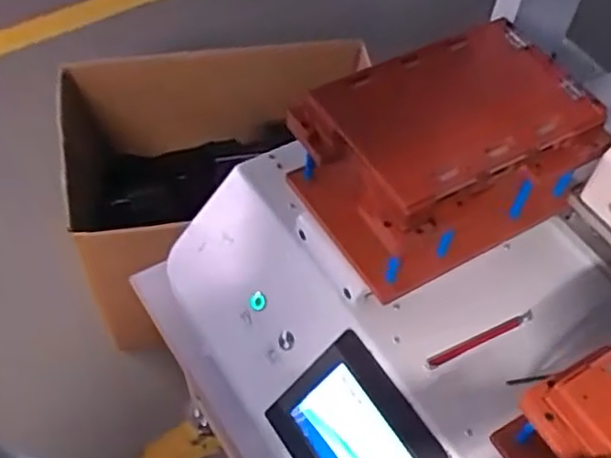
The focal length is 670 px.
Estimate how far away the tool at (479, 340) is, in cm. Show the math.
Opposite edges: (427, 366), (532, 315)
Physical span across the line of sight ≈ 12.5 cm
Apparent span = √((532 − 427)² + (366 − 315)²) = 117 px
Distance = focal length × physical span ÷ apparent span = 670 × 12.5 ÷ 117 = 71.6 cm
